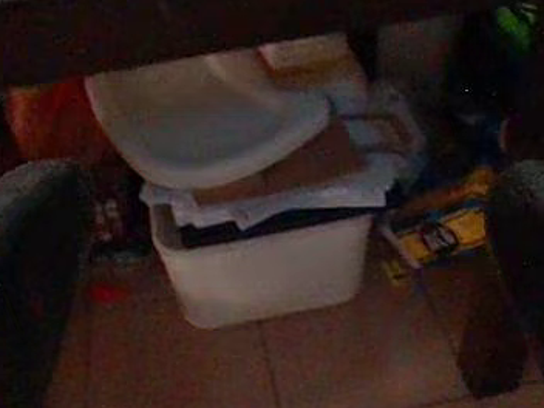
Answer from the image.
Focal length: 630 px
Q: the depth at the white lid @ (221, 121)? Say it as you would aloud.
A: eighty-three centimetres
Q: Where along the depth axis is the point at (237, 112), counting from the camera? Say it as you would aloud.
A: eighty-four centimetres
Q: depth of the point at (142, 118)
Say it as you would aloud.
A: eighty-three centimetres
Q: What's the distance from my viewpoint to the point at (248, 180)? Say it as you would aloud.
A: eighty-four centimetres
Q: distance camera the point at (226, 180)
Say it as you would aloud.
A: eighty-one centimetres
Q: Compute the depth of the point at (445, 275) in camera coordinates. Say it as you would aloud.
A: ninety-eight centimetres
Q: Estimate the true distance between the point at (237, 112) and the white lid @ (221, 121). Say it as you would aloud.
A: three centimetres
